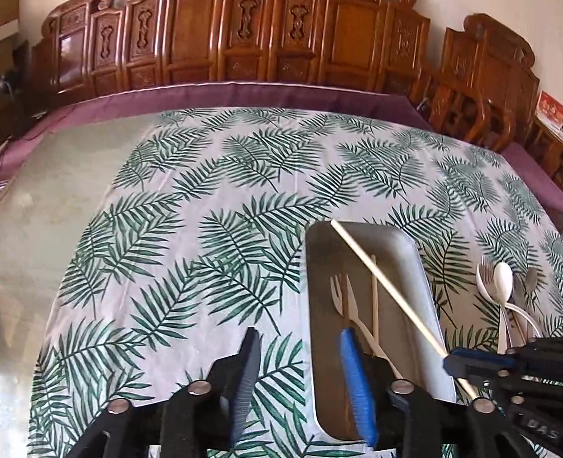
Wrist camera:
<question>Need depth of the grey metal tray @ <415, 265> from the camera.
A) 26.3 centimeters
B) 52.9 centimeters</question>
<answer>A) 26.3 centimeters</answer>
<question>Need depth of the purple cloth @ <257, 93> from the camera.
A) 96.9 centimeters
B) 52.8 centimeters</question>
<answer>A) 96.9 centimeters</answer>
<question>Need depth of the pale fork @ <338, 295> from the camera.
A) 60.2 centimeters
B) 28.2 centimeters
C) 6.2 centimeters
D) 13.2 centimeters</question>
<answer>B) 28.2 centimeters</answer>
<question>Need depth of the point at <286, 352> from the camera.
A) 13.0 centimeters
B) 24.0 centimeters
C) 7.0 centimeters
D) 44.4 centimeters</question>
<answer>B) 24.0 centimeters</answer>
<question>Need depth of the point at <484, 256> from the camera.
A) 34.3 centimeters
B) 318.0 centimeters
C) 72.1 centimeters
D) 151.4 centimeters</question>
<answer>A) 34.3 centimeters</answer>
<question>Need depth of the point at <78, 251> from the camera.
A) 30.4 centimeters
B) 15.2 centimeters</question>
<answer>A) 30.4 centimeters</answer>
